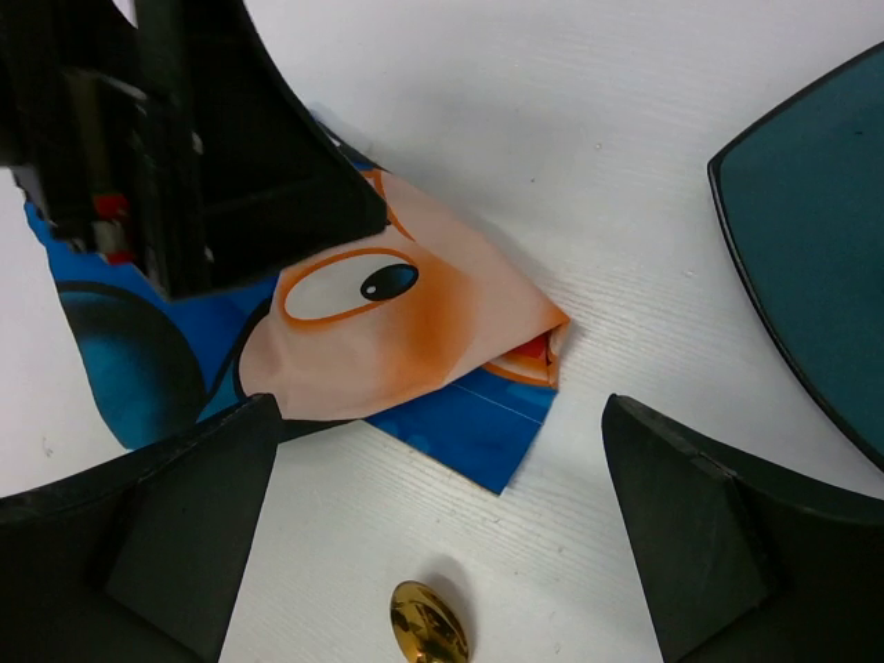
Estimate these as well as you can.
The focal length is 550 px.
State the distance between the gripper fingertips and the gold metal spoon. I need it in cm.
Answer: 20
